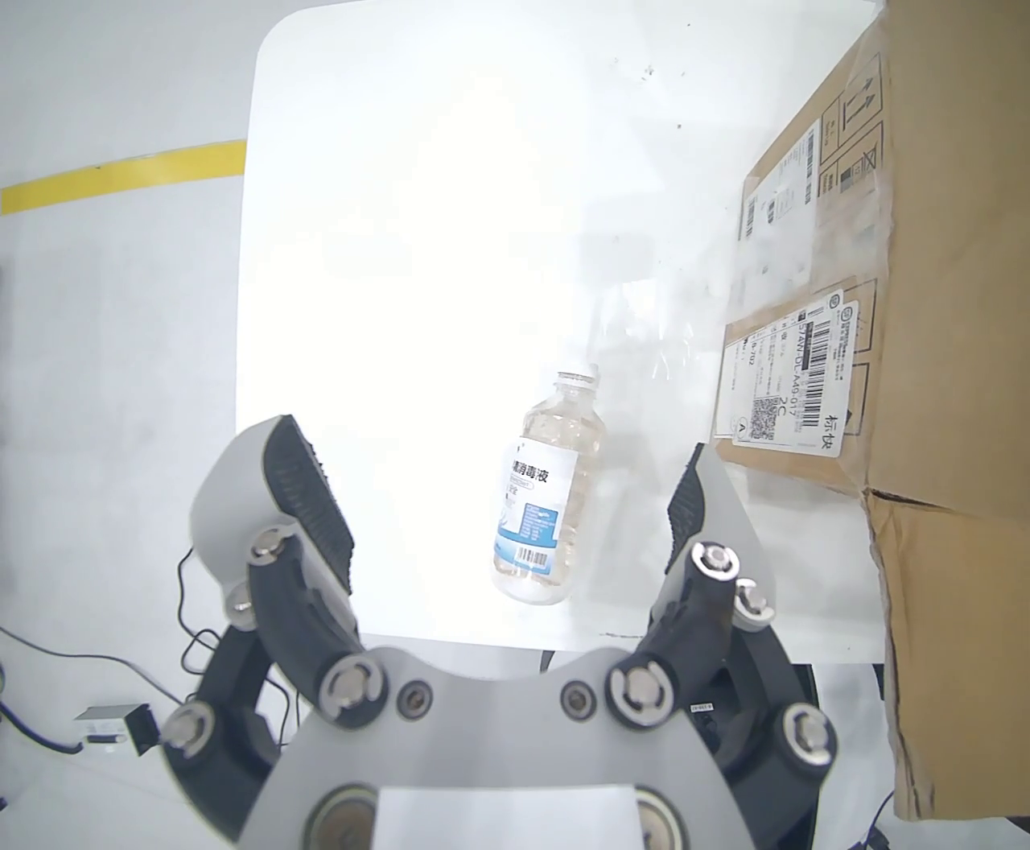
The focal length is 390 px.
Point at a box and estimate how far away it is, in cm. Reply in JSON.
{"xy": [878, 361], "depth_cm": 14.9}
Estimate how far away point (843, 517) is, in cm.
30.7
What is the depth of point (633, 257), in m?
0.325
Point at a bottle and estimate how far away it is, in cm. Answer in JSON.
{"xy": [563, 432], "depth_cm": 27.1}
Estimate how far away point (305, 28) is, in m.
0.345
